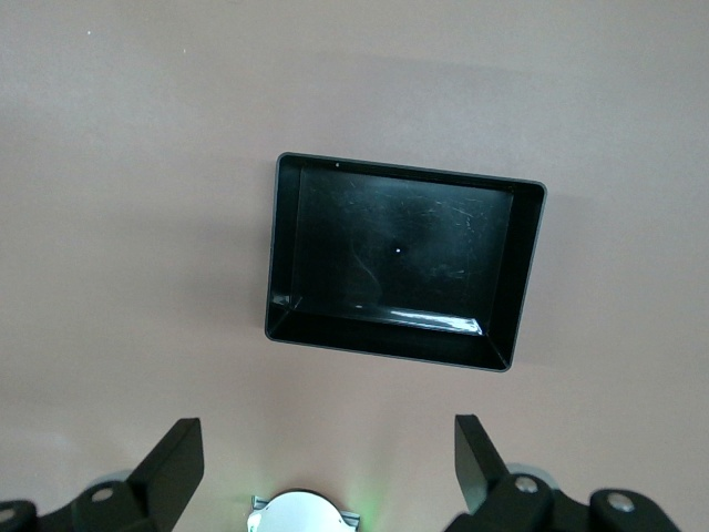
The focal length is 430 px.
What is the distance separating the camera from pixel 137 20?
590mm

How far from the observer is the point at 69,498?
0.766 meters

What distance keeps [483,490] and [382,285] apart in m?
0.525

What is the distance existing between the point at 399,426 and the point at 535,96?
52.4 centimetres

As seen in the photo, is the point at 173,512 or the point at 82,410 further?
the point at 82,410

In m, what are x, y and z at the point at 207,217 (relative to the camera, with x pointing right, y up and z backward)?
(-0.224, 0.075, -0.640)

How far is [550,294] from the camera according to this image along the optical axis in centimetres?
62.2

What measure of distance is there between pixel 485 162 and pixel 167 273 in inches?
19.73

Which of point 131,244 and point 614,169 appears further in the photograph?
point 131,244

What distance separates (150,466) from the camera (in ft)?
0.383

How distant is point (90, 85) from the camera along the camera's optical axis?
61.3 cm

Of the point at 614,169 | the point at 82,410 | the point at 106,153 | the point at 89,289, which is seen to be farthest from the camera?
the point at 82,410

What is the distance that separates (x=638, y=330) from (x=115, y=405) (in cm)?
83.7

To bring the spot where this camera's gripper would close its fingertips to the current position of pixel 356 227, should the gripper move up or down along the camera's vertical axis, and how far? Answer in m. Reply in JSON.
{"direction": "up", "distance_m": 0.118}

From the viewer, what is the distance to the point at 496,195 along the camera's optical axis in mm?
596

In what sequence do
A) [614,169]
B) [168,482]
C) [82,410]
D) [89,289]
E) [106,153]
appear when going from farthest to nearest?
1. [82,410]
2. [89,289]
3. [106,153]
4. [614,169]
5. [168,482]

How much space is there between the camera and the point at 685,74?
54.8cm

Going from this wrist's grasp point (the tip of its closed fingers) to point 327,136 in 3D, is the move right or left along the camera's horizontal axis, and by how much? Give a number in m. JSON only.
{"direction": "left", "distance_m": 0.031}

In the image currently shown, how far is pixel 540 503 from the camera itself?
0.317ft

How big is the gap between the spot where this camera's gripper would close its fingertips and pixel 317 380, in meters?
0.533

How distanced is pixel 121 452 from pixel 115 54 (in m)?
0.641

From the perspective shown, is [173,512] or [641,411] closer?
[173,512]

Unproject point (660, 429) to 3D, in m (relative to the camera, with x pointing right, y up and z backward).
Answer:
(0.463, -0.247, -0.648)

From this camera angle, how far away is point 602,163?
57.9 cm

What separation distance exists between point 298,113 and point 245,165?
0.351 ft

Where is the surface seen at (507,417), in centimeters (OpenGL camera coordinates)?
(23.5, -23.3, -66.6)

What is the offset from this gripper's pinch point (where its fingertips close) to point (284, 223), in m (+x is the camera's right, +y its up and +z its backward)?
(-0.087, 0.119, -0.408)
